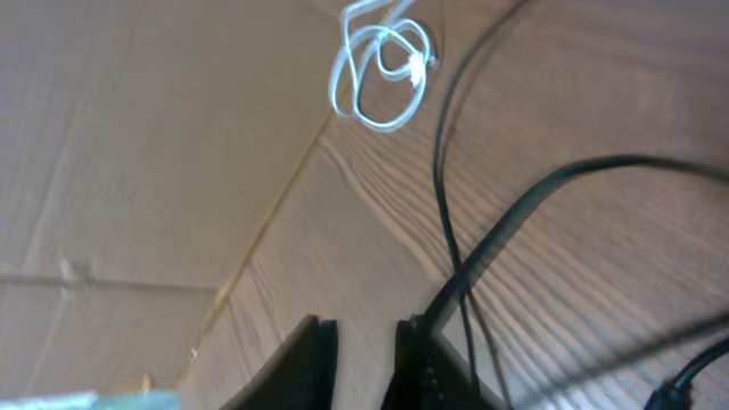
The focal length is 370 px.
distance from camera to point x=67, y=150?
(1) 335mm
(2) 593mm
1
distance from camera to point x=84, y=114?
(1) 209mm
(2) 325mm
2
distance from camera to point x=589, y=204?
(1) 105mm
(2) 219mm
2
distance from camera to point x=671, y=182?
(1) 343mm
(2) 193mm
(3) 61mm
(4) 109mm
2
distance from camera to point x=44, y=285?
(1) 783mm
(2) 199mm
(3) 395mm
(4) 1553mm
3
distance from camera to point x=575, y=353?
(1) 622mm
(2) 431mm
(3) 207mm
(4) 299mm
3
